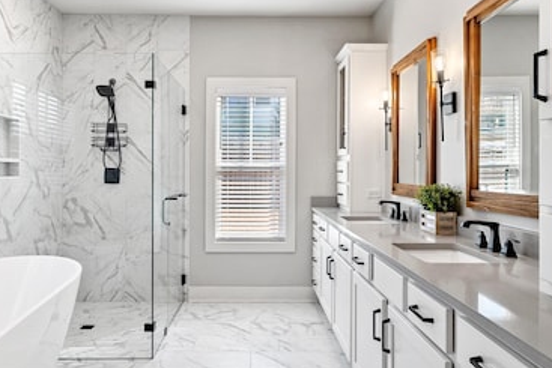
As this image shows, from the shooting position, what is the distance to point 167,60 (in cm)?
498

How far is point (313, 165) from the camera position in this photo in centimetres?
511

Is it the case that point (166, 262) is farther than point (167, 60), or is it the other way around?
point (167, 60)

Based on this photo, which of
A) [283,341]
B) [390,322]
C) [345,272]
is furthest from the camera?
[283,341]

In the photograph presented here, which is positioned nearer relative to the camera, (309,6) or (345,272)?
(345,272)

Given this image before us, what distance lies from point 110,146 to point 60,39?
1.75m

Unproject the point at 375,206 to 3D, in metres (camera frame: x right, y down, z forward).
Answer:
(0.83, 0.19, 4.45)

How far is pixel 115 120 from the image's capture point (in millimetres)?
3744

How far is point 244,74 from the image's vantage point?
5038mm

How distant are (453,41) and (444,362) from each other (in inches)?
80.9

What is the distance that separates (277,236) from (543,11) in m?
3.74

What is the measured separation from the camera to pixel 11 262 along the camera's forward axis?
3291 millimetres

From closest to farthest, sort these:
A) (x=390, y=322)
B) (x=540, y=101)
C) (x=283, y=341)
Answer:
(x=540, y=101) < (x=390, y=322) < (x=283, y=341)

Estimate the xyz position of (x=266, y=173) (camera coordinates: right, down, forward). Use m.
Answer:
(-0.10, -0.10, 5.07)

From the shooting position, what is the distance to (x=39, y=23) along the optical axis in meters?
4.35

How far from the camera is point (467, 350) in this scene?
144cm

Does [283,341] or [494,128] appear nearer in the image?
[494,128]

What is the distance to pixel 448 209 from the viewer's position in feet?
9.75

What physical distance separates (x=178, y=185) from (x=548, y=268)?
3.47 m

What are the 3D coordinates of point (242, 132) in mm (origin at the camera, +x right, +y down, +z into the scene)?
(-330, -496, 5060)

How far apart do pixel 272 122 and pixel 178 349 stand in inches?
93.4

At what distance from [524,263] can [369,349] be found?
0.88 metres

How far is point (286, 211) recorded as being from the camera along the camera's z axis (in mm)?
5095
